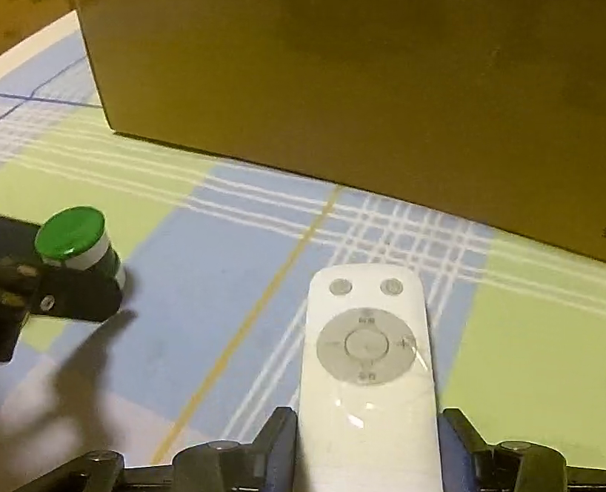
* **closer to viewer the spot at column 276, row 346 vs the spot at column 419, row 172:** spot at column 276, row 346
* **3D distance between the spot at column 419, row 172 and the spot at column 204, row 309 (millimeters):** 106
* **the spot at column 216, row 147/the spot at column 354, row 8 closer to camera:** spot at column 354, row 8
* **the spot at column 399, row 465/the spot at column 204, row 309 farther from lens:** spot at column 204, row 309
* **measured depth of the spot at column 292, row 376 (millimeters):** 185
* **the spot at column 354, row 8 to the spot at column 399, row 465 straight line (millimeters):** 159
